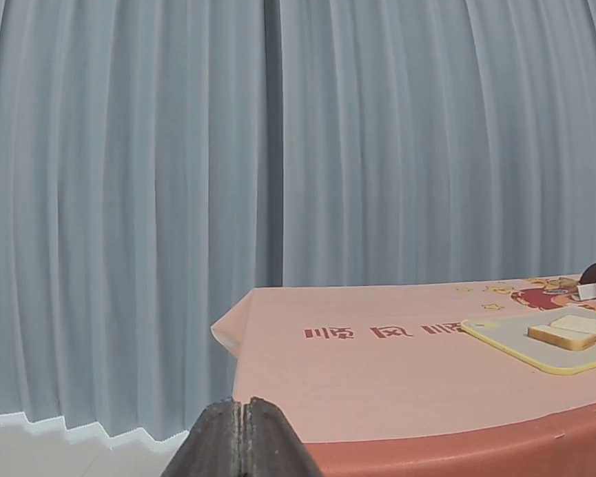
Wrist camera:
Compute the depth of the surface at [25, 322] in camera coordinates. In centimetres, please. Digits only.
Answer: 118
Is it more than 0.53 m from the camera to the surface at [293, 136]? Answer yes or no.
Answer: yes
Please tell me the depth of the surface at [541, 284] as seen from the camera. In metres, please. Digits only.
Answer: 0.77
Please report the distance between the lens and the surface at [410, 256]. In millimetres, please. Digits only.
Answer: 1348
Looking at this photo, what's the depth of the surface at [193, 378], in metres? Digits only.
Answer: 1.27
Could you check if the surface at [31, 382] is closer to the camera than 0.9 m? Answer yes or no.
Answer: no
